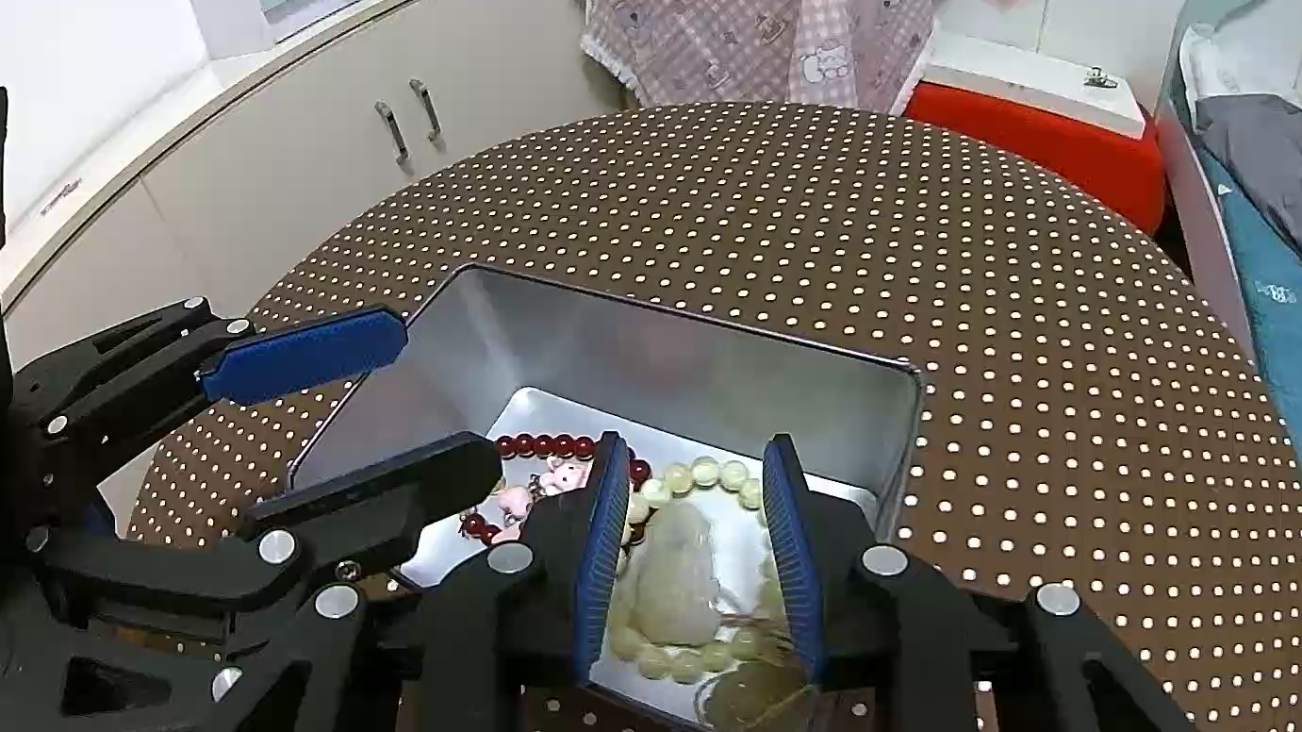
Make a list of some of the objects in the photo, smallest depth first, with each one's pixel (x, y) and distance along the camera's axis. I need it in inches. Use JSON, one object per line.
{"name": "red bead bracelet", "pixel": [564, 445], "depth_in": 7.7}
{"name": "red box", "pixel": [1125, 174], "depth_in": 39.8}

